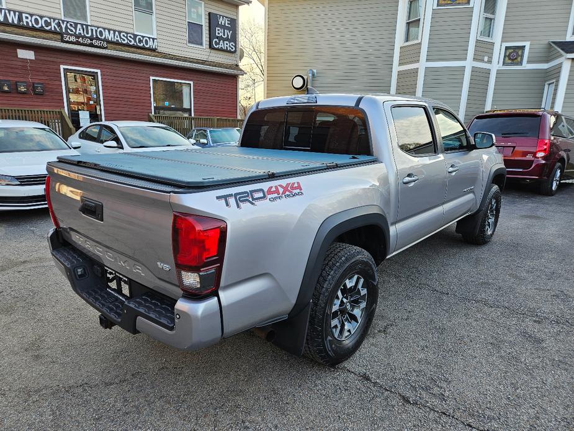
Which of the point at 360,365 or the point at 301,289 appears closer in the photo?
the point at 301,289

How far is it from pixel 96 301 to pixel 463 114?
15.0m

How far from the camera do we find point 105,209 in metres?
2.18

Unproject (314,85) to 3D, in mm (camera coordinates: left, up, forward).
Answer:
(-1285, 5984, 17562)

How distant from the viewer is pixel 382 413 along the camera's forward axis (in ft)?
7.25

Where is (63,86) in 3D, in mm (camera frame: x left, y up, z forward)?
(7301, 4208, 12469)

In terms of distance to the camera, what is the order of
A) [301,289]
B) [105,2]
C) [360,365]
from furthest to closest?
[105,2]
[360,365]
[301,289]

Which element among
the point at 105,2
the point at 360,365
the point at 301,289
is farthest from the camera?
the point at 105,2

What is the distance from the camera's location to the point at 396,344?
9.49 ft

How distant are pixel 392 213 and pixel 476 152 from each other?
7.18 feet

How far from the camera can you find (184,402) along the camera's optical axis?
7.52ft

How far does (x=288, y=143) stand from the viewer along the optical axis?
3.82 m

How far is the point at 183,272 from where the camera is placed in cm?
182

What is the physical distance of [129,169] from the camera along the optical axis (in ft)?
7.34

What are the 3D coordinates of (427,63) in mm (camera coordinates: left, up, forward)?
(-5347, 5809, 14547)

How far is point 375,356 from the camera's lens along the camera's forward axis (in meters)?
2.75

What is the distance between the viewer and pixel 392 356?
275 centimetres

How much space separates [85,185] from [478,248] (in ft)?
15.5

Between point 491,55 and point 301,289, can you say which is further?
point 491,55

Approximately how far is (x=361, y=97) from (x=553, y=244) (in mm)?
3935

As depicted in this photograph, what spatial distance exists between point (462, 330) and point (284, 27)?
17459 millimetres

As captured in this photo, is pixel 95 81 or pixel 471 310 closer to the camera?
pixel 471 310

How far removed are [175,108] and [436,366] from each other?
15.1 m
